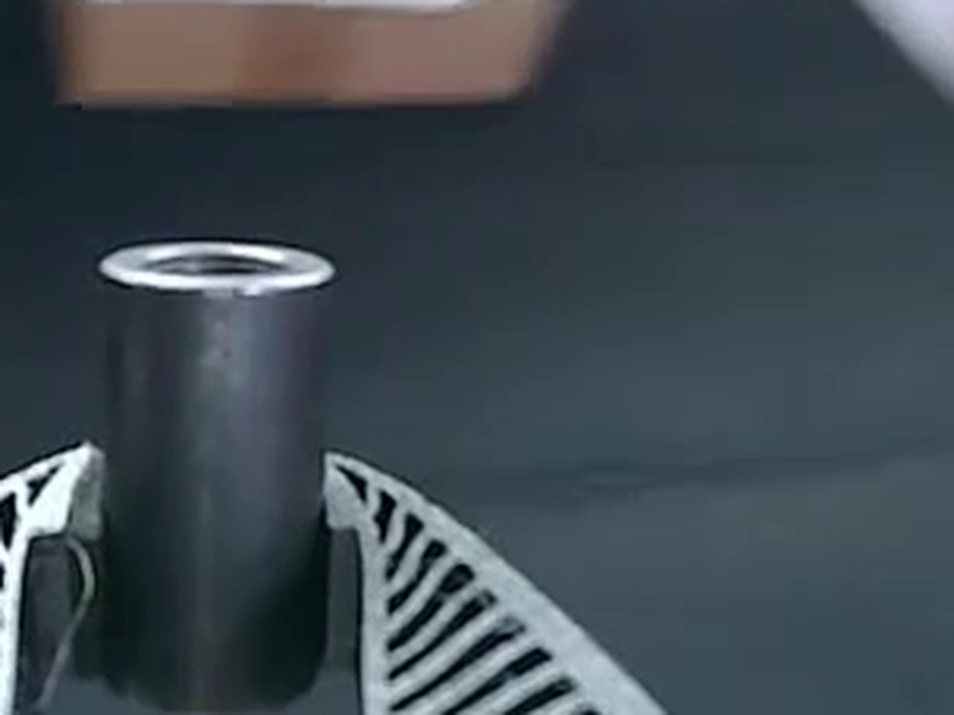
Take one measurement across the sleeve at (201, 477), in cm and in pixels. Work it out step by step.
Physical size: about 2.0 cm
Edges: (104, 473), (323, 484)
Apparent size = sqrt((323 - 104)^2 + (484 - 473)^2) = 219 px
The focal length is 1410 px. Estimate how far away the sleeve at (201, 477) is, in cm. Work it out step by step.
Distance from the camera = focal length * physical size / apparent size = 1410 * 2.0 / 219 = 12.9 cm
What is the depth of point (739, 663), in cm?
41.8
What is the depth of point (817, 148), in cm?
61.1
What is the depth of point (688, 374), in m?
0.50
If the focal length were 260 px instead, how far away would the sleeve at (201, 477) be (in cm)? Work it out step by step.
Distance from the camera = focal length * physical size / apparent size = 260 * 2.0 / 219 = 2.4 cm
